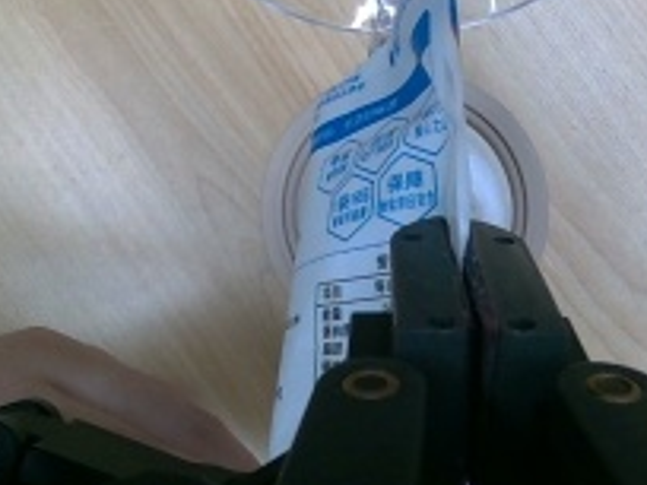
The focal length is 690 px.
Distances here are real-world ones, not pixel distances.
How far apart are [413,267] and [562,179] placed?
19.8cm

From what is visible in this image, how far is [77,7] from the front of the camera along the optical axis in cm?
29.6

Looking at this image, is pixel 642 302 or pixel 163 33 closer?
pixel 642 302

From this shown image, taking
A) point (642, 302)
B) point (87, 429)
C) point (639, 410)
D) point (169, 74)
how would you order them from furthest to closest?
point (169, 74), point (642, 302), point (87, 429), point (639, 410)

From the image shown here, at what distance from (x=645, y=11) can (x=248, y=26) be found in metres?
0.162

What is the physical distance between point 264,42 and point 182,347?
0.422 ft

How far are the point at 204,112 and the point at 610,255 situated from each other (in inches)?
6.89

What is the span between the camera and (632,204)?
10.56 inches

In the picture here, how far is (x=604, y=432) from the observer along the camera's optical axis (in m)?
0.065

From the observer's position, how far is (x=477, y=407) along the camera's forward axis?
8.3cm

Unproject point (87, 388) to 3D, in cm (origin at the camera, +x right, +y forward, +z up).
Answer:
(-6.3, 19.1, -3.9)

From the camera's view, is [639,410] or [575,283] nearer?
[639,410]

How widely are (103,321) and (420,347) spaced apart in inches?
9.24

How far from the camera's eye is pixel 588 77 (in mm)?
271

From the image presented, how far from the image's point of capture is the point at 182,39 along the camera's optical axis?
290 mm

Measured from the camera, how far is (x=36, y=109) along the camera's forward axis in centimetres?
29.7

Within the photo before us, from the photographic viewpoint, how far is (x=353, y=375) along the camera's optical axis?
0.076m

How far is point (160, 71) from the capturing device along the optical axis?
29.1cm

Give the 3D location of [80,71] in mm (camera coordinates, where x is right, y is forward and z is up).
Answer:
(-98, 295, 70)

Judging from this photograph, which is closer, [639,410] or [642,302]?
[639,410]

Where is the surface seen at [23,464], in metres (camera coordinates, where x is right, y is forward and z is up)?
(-0.053, 0.127, -0.039)

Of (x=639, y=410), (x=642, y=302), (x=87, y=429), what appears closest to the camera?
(x=639, y=410)

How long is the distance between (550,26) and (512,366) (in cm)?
23.1
